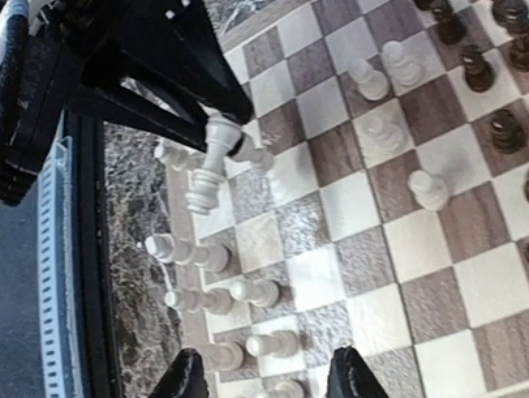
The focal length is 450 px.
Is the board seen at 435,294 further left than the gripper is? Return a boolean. false
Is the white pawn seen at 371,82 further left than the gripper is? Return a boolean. false
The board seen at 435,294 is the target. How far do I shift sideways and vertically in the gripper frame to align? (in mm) right by 77 mm; down by 56 mm
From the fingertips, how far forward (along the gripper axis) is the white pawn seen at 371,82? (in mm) ~156 mm
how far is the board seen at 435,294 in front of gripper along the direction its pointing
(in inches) ~3.0 in
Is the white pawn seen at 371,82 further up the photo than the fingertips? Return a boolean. true
